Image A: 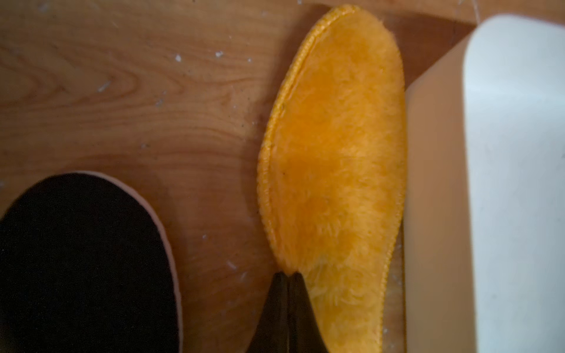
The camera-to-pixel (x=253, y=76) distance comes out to 10 cm.
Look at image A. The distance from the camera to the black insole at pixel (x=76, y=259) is 7 cm.
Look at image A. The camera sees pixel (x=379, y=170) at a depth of 10 cm.
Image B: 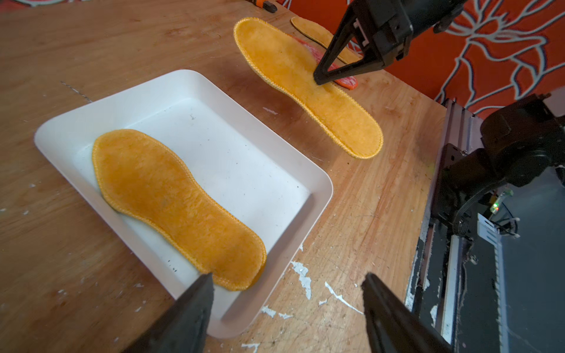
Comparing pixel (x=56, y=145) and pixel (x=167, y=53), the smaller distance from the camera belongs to pixel (x=56, y=145).
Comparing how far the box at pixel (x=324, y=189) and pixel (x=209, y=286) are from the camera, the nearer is pixel (x=209, y=286).
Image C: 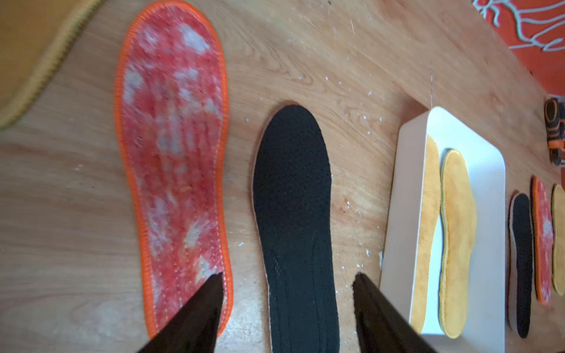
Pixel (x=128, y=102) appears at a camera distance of 13 cm.
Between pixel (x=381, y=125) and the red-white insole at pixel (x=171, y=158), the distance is 23 cm.
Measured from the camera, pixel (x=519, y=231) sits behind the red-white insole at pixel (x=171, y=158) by 23 cm.
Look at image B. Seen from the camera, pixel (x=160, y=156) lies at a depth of 23 cm.
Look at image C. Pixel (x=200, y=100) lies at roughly 16 cm from the camera.
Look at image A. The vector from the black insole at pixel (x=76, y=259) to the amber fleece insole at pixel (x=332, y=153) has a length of 11 cm.
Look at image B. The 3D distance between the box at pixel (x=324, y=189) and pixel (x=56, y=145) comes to 29 cm.
